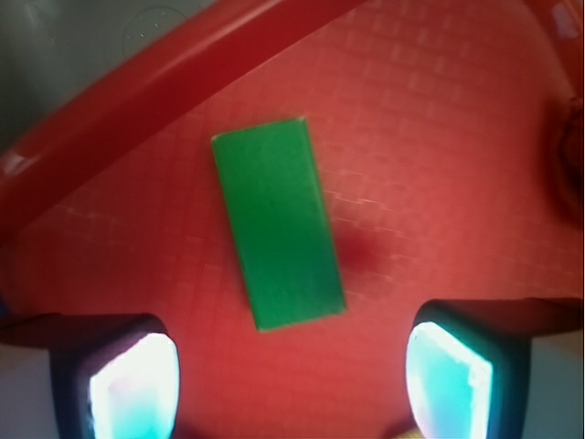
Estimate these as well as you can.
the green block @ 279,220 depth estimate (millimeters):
90
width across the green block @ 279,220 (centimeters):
3
